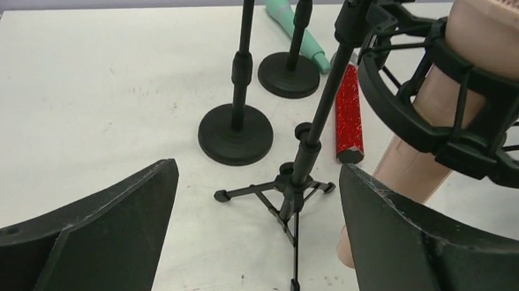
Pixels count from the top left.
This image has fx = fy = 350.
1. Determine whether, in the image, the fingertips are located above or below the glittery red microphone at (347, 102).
Below
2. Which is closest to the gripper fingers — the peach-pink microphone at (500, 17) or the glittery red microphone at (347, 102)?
The peach-pink microphone
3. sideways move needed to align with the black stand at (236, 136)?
Left by 0.044 m
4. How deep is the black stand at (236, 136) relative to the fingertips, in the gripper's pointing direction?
0.223 m
